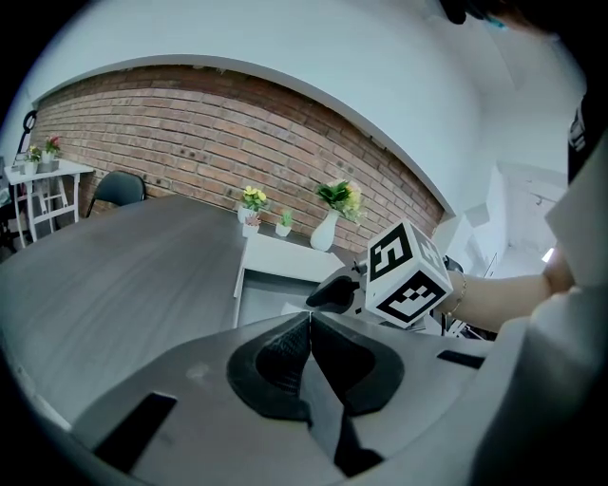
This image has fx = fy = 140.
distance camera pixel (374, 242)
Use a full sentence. The distance from the camera to pixel (374, 242) is 16.7 cm.
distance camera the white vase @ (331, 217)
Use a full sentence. The distance from the camera to the white vase @ (331, 217) is 63.3 cm.
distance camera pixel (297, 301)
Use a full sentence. The distance from the camera to pixel (297, 301) is 28.2 cm.
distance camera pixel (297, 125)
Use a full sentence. The distance from the camera to pixel (297, 125) is 59.1 cm.
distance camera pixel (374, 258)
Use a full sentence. The distance from the camera to pixel (374, 258) is 14.9 cm.
